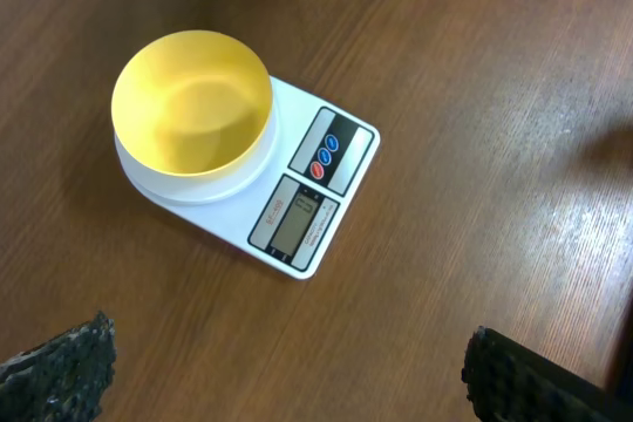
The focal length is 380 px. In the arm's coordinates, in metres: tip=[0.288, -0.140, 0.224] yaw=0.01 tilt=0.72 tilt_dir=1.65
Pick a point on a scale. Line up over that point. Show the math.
Scale: pixel (313, 192)
Where the gripper would land: (309, 323)
Offset right in the picture: about 0.003 m
Offset up in the picture: about 0.108 m
Picture right, in the arm's axes = (cos(yaw), sin(yaw)) = (cos(0.01), sin(0.01)) = (1.000, 0.010)
Picture up, in the arm's axes = (-sin(yaw), cos(yaw)) = (-0.010, 1.000)
Move = offset right * picture right + offset up * picture up = 0.003 * (1.000, 0.010) + 0.108 * (-0.010, 1.000) = (0.002, 0.108) m
Goal = tip + move = (0.288, -0.140) + (0.002, 0.108) = (0.290, -0.032) m
Distance to move = sqrt(0.002^2 + 0.108^2) = 0.108 m
Lined up already (within 0.02 m)? 0.108 >= 0.02, so no
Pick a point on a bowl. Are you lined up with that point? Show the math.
Bowl: pixel (192, 100)
Where the gripper would land: (309, 323)
Offset right in the picture: about -0.100 m
Offset up in the picture: about 0.184 m
Picture right, in the arm's axes = (cos(yaw), sin(yaw)) = (cos(0.01), sin(0.01)) = (1.000, 0.010)
Picture up, in the arm's axes = (-sin(yaw), cos(yaw)) = (-0.010, 1.000)
Move = offset right * picture right + offset up * picture up = -0.100 * (1.000, 0.010) + 0.184 * (-0.010, 1.000) = (-0.102, 0.183) m
Goal = tip + move = (0.288, -0.140) + (-0.102, 0.183) = (0.186, 0.043) m
Distance to move = sqrt((-0.102)^2 + 0.183^2) = 0.210 m
Lined up (within 0.02 m)? 0.210 >= 0.02, so no
